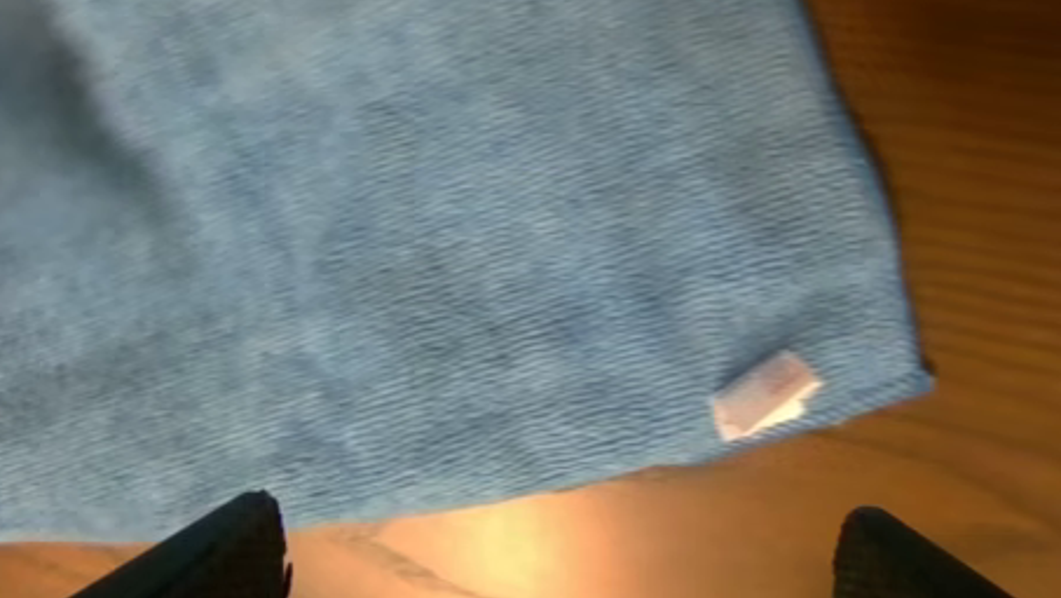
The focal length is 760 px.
How wide is the small white tag, so I know how far to open the claw, in cm?
1.5 centimetres
From end to end, how long is the small white tag, in cm?
2.8 centimetres
what depth is the small white tag at
Use cm.
19.2 centimetres
I'd like the distance from the camera to the blue cloth. Use cm.
20.6 centimetres
